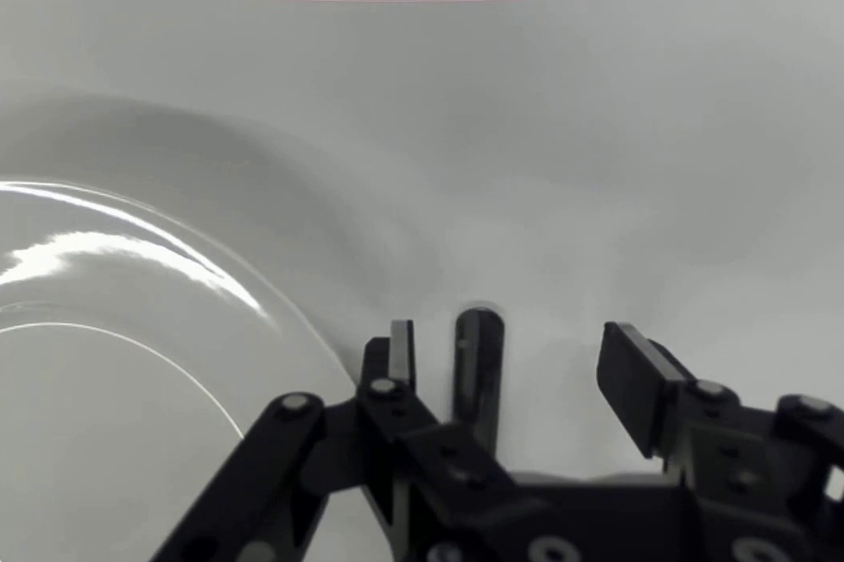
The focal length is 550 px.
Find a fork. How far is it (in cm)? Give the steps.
Pixel: (478, 359)
Endpoints: (453, 380), (500, 382)
Span in pixels = √((500 − 453)² + (382 − 380)²) = 47 px
True span ≈ 1.6 cm
Distance = focal length × true span / span in pixels = 550 × 1.6 / 47 = 18.7 cm
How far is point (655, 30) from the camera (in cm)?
16.5
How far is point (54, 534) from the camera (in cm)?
20.1
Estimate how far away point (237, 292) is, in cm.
18.1
